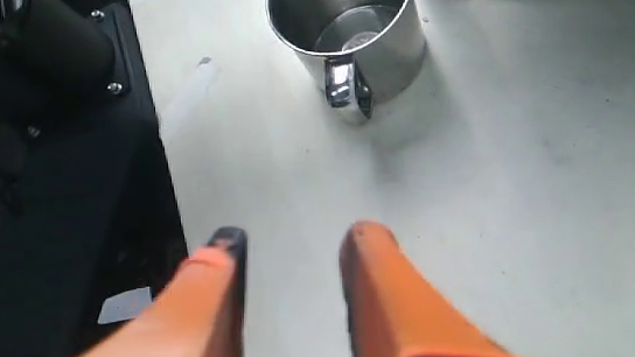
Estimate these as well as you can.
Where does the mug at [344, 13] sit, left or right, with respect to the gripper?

right

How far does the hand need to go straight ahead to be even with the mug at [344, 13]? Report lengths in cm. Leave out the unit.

29.3

